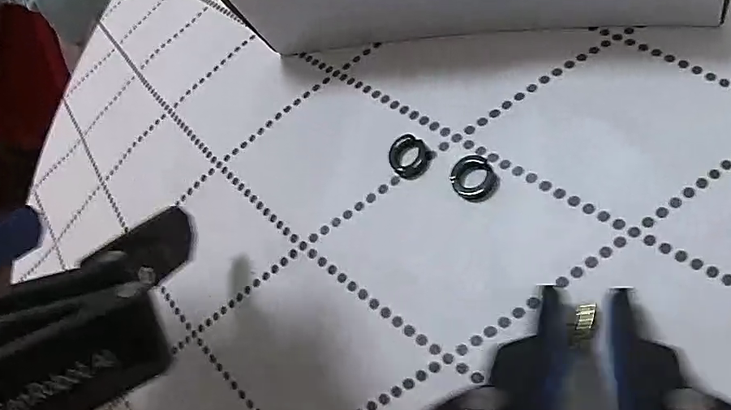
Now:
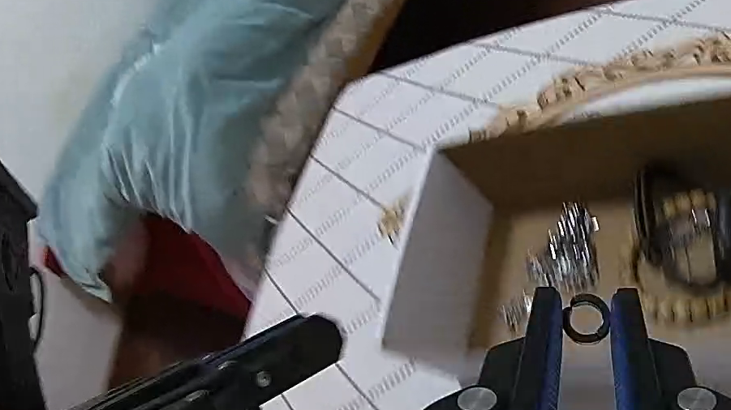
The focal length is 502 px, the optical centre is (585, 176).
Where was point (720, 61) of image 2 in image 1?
out of view
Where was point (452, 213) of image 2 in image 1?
out of view
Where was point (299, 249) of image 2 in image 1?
out of view
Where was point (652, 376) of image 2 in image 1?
on the gripper
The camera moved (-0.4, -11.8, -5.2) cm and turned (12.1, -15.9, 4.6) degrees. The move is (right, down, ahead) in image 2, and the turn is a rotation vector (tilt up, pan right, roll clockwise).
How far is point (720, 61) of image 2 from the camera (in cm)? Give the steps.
In image 1: out of view, so can't triangulate
Estimated depth ≈ 32.9 cm
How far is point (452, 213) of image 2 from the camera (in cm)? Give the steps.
In image 1: out of view, so can't triangulate
Estimated depth ≈ 28.1 cm
